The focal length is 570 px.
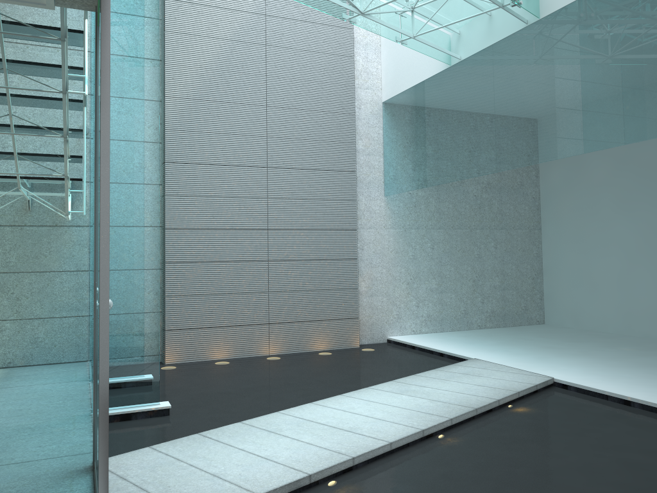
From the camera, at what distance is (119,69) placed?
11.6ft

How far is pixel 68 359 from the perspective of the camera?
5034 mm

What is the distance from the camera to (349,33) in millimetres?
6144

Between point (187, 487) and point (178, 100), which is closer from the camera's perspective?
point (187, 487)

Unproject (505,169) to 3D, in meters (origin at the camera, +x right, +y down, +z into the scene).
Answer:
(1.43, -0.47, 4.60)

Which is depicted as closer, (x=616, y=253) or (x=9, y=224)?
(x=9, y=224)

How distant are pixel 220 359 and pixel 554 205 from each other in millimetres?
4490

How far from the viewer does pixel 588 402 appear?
3.65 meters

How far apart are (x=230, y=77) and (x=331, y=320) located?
2645mm

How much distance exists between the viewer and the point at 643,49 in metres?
3.47

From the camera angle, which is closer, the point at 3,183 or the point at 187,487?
the point at 187,487

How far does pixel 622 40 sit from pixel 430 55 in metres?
1.75

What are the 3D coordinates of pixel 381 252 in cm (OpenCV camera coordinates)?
(59, 29, 637)

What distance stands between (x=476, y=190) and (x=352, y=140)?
1.83 meters

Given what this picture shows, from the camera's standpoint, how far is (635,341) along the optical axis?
574 cm

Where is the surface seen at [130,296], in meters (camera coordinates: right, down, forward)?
(-1.22, 0.43, 3.49)

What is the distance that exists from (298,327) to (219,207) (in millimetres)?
1433

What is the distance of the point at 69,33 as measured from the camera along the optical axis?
10.9ft

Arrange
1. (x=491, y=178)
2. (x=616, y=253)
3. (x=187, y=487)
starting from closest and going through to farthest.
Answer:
(x=187, y=487) → (x=616, y=253) → (x=491, y=178)

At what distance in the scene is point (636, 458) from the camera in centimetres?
264

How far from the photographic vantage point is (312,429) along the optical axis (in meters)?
2.96

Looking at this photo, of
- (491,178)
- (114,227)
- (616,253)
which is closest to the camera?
(114,227)

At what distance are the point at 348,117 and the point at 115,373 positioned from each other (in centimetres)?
368
